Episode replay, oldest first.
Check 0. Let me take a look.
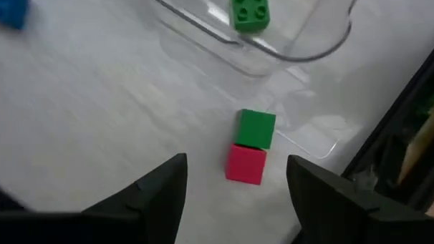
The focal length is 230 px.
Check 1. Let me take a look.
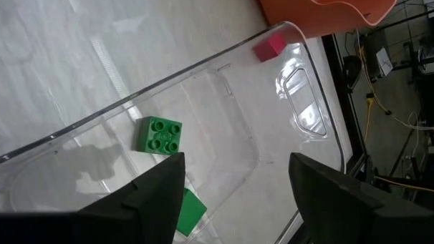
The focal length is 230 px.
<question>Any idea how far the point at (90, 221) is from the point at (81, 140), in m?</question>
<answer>That's roughly 0.174 m.</answer>
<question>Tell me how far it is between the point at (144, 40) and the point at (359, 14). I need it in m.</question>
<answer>It's about 0.238 m.</answer>
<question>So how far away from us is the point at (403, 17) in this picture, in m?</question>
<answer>The camera is 3.079 m from the point at (403, 17).</answer>
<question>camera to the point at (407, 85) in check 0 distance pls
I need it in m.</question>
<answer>It's about 0.222 m away.</answer>
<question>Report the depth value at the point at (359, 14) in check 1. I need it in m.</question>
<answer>It's roughly 0.262 m from the lens.</answer>
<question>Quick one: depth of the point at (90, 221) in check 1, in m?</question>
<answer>Somewhere near 0.040 m.</answer>
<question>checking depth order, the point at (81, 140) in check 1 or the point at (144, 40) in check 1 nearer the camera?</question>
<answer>Should be the point at (81, 140) in check 1.</answer>
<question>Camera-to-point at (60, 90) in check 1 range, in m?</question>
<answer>0.184 m or so.</answer>
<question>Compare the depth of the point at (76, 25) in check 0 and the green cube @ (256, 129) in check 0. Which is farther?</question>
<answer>The point at (76, 25) in check 0, I'd say.</answer>
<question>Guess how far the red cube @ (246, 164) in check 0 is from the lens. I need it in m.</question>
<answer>About 0.199 m.</answer>
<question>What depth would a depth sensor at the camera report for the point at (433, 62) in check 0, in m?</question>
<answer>0.215 m from the camera.</answer>
